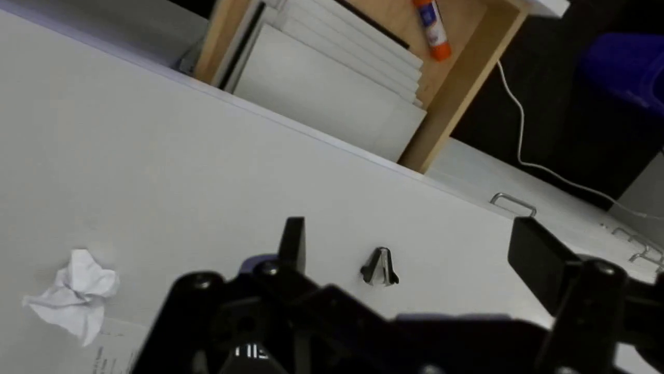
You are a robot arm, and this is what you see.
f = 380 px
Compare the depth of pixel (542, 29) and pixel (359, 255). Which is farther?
pixel (542, 29)
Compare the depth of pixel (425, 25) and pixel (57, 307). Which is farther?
pixel (425, 25)
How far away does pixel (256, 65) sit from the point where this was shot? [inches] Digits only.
20
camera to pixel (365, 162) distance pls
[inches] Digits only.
19
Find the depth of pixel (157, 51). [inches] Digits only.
19
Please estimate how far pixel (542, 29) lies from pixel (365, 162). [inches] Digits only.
46
